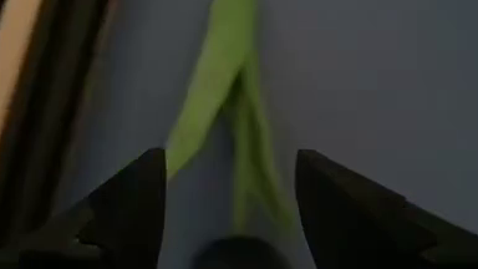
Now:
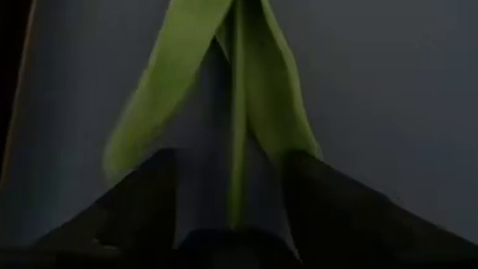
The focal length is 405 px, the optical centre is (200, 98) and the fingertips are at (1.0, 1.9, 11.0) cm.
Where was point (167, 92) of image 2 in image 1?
[187, 144]
